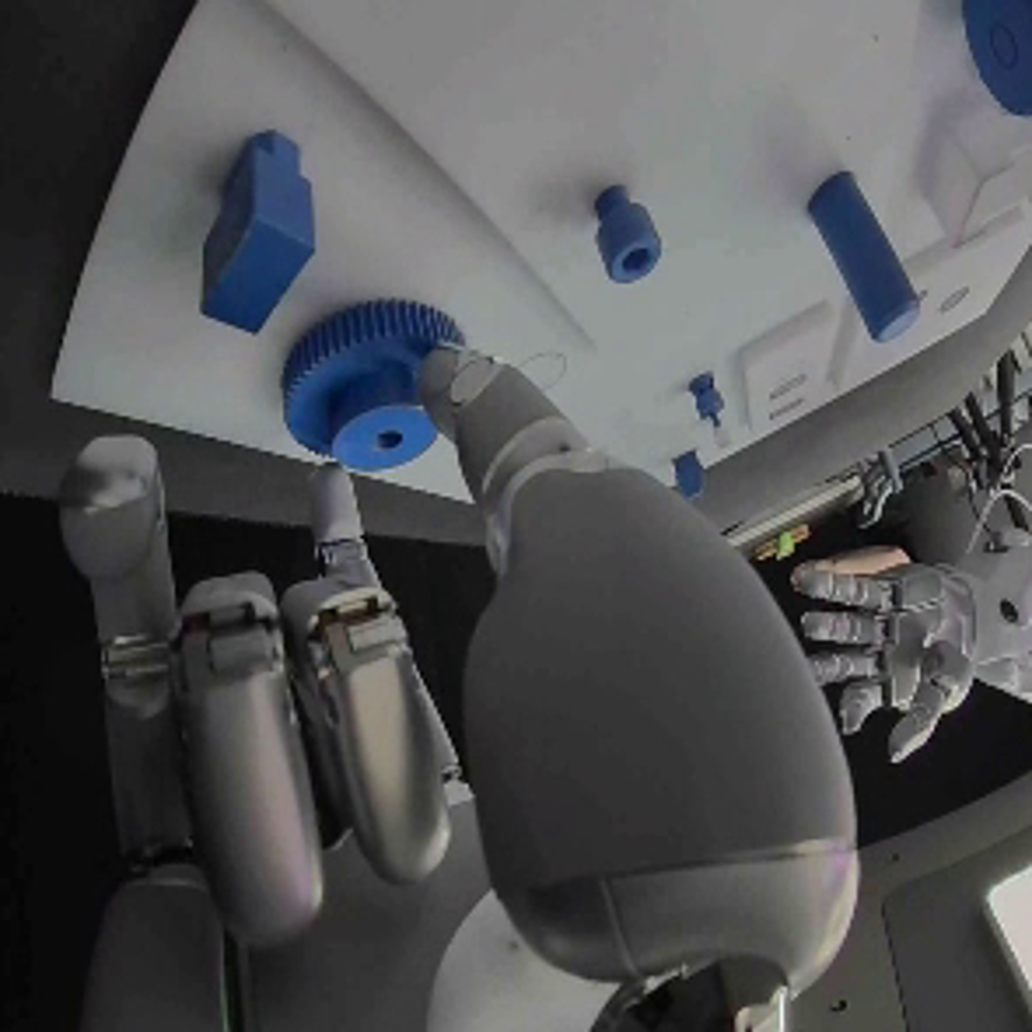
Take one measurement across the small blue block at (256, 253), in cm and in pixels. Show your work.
Real span ~ 3.1 cm
Opposite edges: (234, 325), (292, 141)
Span in the image = sqrt((292 - 234)**2 + (325 - 141)**2) = 193 px
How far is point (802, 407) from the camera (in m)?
0.29
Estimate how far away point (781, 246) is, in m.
0.12
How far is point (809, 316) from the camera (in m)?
0.18
